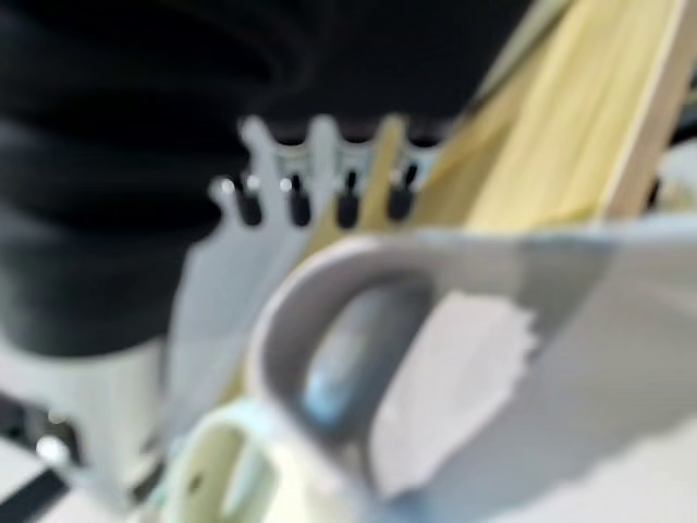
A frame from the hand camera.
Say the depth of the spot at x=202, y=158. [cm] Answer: 6.4 centimetres.
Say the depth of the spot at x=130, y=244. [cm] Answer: 6.6 centimetres.
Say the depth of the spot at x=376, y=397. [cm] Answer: 16.0 centimetres.
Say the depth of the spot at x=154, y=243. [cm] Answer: 7.0 centimetres.
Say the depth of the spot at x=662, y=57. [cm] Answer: 13.6 centimetres.
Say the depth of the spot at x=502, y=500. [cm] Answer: 10.9 centimetres.
